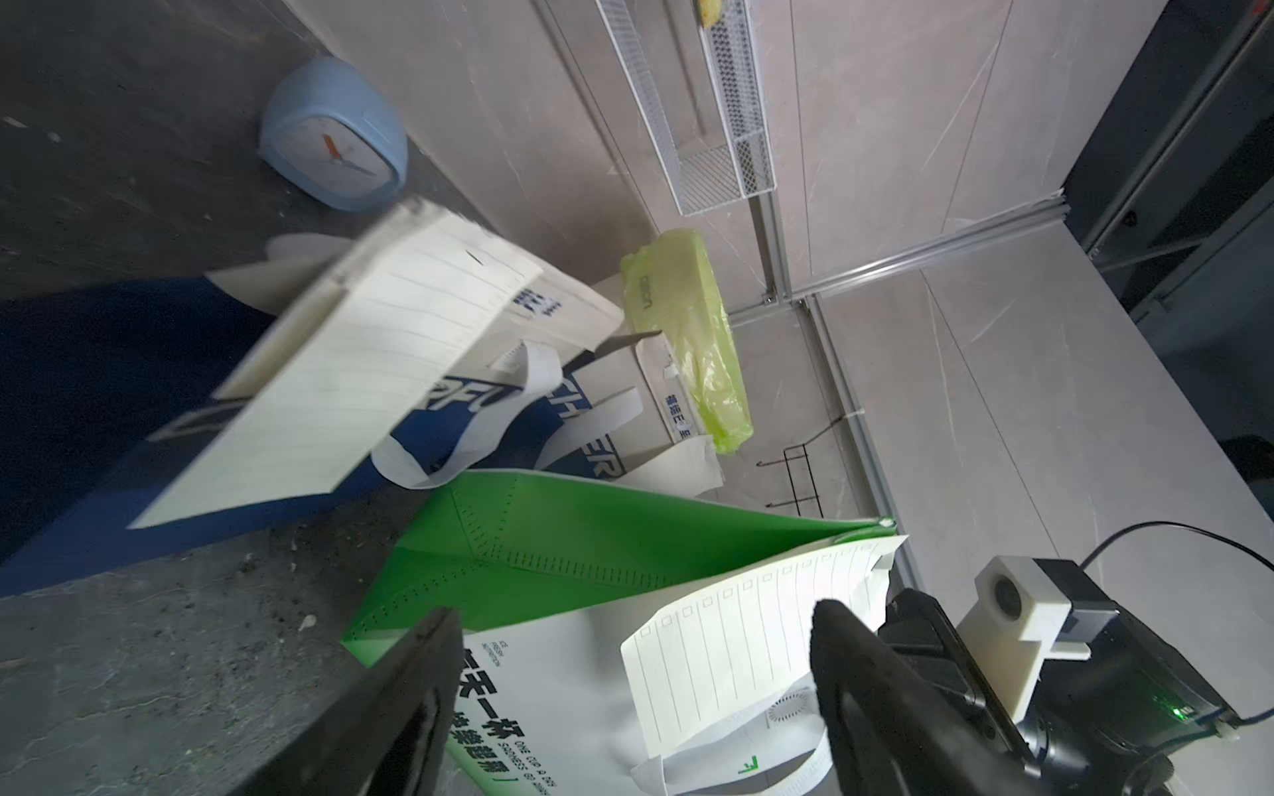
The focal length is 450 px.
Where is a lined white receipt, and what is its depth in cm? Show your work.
Pixel: (718, 653)
Opposite edges: (633, 698), (874, 568)
Span in pixels = sqrt((874 - 633)^2 + (698 - 568)^2) = 274 px
Physical span: about 12.7 cm
Distance = focal length * physical span / span in pixels = 450 * 12.7 / 274 = 20.9 cm
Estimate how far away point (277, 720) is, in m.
0.284
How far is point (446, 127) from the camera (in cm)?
58.6
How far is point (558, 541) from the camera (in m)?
0.242
